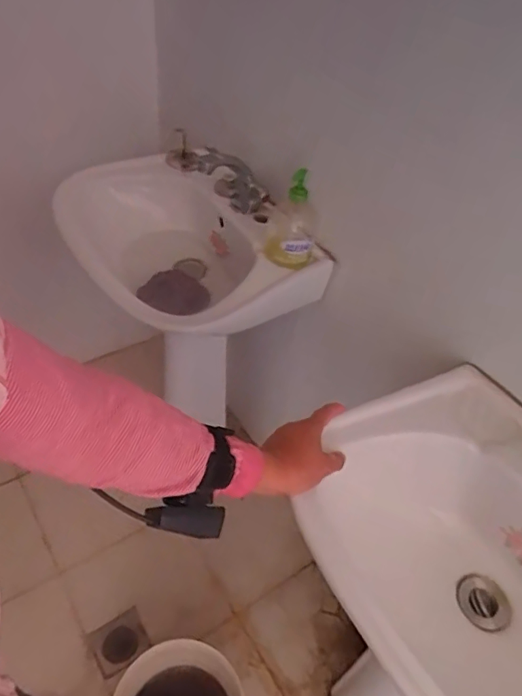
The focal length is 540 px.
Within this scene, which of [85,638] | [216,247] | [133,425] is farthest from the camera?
[85,638]

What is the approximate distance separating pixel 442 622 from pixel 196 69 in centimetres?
100.7

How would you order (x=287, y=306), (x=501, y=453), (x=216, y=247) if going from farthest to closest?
(x=216, y=247) > (x=287, y=306) > (x=501, y=453)

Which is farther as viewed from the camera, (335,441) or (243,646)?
(243,646)

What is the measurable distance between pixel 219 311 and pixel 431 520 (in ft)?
1.434

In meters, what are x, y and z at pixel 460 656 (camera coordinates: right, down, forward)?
(0.239, 0.371, 0.642)

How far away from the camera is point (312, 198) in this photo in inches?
36.60

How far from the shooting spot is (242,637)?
1.229 m

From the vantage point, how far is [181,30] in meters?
1.009

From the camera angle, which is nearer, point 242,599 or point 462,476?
point 462,476

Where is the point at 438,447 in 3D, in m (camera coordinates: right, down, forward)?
(0.225, 0.127, 0.681)

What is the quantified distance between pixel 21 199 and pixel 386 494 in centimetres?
73.6

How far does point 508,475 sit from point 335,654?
78.3 cm

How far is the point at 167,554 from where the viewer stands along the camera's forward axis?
132.8 cm

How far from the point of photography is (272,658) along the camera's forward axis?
120.4cm

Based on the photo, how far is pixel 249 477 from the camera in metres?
0.519

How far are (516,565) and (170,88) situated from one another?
1058 millimetres

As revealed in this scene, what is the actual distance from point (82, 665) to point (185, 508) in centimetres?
92.9

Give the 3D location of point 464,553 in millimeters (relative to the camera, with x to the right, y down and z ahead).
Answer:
(264, 266, 693)

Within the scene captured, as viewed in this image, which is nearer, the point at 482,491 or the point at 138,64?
the point at 482,491

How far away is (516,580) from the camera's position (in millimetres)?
667

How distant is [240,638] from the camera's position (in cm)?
122.7

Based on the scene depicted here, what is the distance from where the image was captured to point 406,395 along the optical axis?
2.363 feet
